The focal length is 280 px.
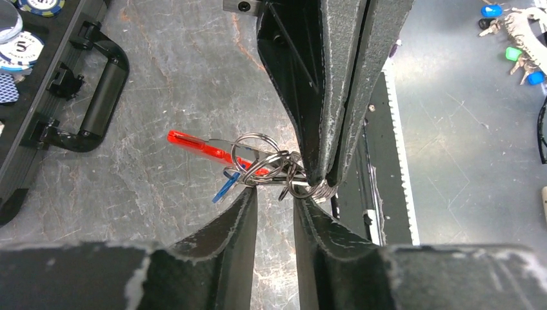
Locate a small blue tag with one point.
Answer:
(224,187)

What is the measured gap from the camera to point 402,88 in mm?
461

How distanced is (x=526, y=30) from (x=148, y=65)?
0.68 m

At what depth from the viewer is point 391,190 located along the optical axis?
421 millimetres

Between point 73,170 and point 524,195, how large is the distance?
692mm

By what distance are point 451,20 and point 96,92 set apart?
1.965 feet

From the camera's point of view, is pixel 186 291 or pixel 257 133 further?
pixel 257 133

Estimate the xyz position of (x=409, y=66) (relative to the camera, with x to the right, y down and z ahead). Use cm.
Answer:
(22.5, -15.3, 47.3)

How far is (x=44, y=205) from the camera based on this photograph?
31.2 centimetres

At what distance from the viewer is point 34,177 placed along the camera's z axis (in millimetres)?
315

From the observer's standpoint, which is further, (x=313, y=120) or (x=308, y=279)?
(x=313, y=120)

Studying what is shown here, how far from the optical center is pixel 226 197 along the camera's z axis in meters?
0.36

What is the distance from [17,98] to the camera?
27.5 centimetres

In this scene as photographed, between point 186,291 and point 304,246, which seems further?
point 304,246

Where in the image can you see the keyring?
(258,158)

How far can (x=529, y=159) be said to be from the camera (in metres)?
0.50

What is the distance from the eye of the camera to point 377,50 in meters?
0.10

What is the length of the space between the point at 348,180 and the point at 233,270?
35.5 centimetres

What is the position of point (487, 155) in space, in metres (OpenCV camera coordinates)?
(0.362, -0.001, 0.478)
